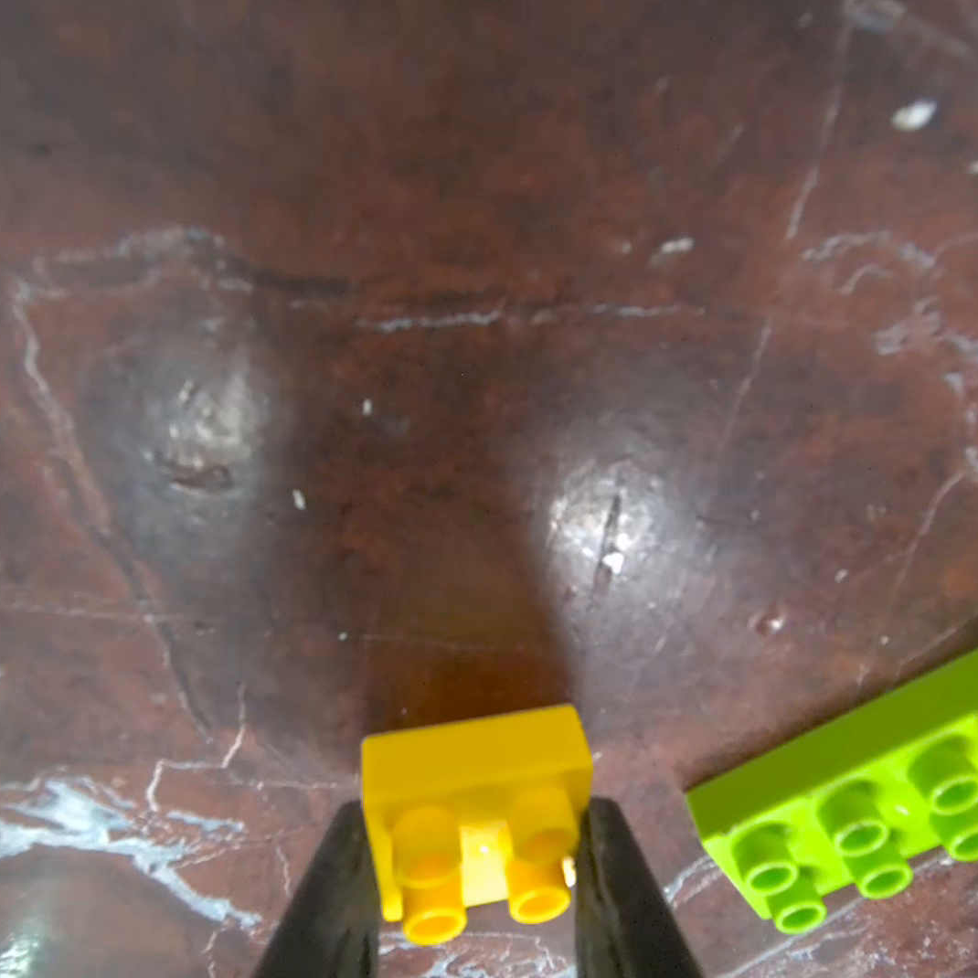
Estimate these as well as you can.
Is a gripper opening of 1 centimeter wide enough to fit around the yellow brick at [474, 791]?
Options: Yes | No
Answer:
No
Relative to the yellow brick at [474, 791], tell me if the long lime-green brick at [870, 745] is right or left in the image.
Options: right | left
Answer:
right
